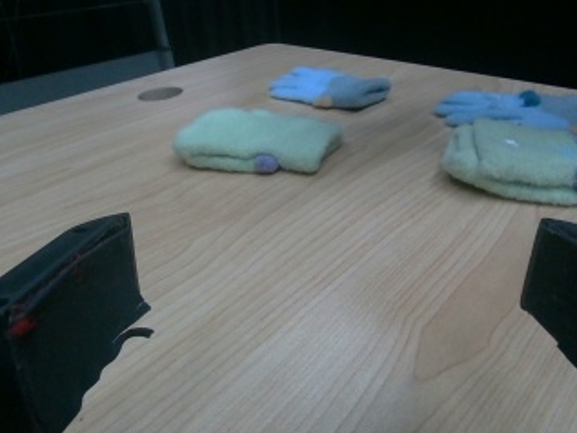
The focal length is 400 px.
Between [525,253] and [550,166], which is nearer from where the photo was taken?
[525,253]

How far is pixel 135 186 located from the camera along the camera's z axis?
10.63 inches

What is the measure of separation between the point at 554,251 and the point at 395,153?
21.4 centimetres

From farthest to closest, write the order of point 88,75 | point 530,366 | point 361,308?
point 88,75, point 361,308, point 530,366

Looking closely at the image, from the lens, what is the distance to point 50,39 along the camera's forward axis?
1.356m

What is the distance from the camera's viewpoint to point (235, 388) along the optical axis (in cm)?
14.1

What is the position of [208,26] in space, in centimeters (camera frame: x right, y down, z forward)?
(-31.8, -75.5, 156.8)

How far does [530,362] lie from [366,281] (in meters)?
0.070

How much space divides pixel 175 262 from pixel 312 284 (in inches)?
2.78

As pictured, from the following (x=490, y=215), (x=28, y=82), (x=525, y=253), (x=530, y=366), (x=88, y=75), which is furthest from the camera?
(x=88, y=75)

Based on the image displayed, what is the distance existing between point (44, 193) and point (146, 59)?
57.34 inches

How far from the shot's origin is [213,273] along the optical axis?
0.629 ft

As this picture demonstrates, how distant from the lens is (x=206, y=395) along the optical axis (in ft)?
0.459

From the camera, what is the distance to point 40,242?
0.729 feet

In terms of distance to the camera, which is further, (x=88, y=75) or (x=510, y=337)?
(x=88, y=75)

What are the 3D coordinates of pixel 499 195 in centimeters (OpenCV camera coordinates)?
(12.6, -1.2, 23.3)

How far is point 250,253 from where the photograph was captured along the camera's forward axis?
203 millimetres

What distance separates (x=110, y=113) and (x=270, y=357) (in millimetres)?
338

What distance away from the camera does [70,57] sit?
1.414 meters

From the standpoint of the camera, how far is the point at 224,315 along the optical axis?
17.0cm

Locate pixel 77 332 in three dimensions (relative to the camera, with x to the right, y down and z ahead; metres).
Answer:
(-0.038, 0.021, 0.070)

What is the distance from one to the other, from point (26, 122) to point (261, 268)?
338 mm
